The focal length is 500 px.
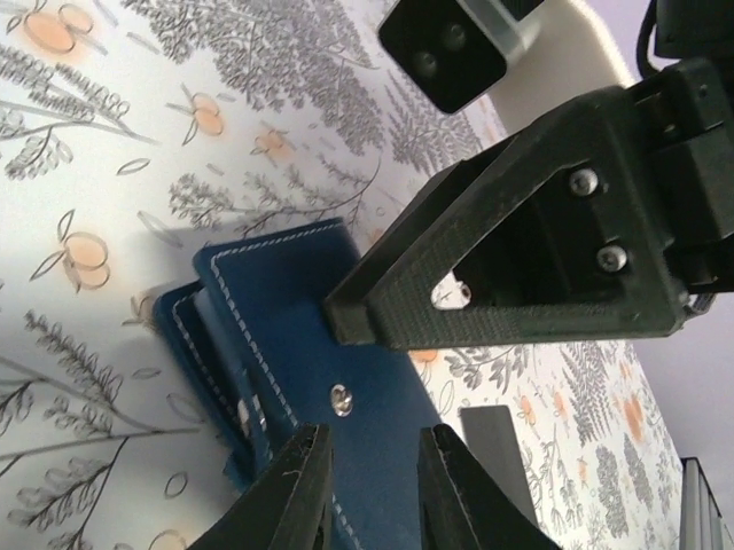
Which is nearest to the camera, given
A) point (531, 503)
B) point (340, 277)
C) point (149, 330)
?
point (149, 330)

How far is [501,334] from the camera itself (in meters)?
0.12

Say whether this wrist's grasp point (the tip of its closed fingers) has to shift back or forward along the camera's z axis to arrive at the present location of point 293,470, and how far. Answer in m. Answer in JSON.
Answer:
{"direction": "back", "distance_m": 0.022}

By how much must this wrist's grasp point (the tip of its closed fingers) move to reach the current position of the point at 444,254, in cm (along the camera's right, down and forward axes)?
(1.7, -3.9, 2.7)

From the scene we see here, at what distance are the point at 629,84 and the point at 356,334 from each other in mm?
113

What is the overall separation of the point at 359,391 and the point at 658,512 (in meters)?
0.42

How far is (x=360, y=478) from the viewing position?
5.18 inches

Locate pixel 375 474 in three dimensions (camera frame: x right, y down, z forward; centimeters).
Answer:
(0.2, 5.5, 13.7)

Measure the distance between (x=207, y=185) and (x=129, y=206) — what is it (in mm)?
29

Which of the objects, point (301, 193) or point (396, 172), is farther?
point (396, 172)

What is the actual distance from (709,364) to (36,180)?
732 mm

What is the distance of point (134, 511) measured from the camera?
4.10 inches

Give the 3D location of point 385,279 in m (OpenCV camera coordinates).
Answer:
(0.005, 0.001, 0.120)

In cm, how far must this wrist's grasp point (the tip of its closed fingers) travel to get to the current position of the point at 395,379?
7.0

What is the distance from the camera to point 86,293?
0.11m

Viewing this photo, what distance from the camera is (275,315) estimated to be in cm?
13.3

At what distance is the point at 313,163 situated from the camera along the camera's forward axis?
20.1cm

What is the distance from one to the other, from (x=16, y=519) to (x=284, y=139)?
144mm

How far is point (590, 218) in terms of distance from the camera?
0.428ft

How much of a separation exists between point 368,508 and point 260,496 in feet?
0.24

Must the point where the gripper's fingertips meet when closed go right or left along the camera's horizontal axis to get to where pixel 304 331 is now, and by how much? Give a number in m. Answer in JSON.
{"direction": "left", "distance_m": 0.019}

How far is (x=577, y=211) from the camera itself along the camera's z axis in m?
0.13

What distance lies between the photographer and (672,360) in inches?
25.24

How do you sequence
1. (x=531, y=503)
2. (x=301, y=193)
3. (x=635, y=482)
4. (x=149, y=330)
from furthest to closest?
1. (x=635, y=482)
2. (x=531, y=503)
3. (x=301, y=193)
4. (x=149, y=330)

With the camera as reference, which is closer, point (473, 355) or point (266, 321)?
point (266, 321)

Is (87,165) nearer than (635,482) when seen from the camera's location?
Yes

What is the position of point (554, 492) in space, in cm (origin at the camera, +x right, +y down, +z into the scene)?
(10.3, 12.0, 27.2)
